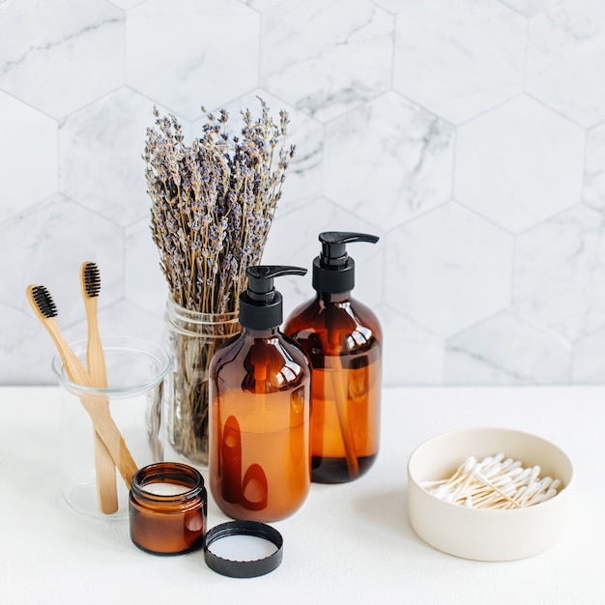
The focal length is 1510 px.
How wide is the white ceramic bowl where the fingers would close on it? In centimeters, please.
12 cm
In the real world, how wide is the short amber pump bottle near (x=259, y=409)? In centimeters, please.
7 cm
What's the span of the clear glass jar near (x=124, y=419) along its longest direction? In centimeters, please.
14 cm
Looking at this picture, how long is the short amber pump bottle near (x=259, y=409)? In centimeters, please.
18 cm
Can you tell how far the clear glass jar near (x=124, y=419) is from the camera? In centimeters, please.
113 cm
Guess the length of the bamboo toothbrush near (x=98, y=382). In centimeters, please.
19 cm
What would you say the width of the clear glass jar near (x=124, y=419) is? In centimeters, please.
8 cm
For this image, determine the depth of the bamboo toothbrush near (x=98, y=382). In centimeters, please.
113 cm
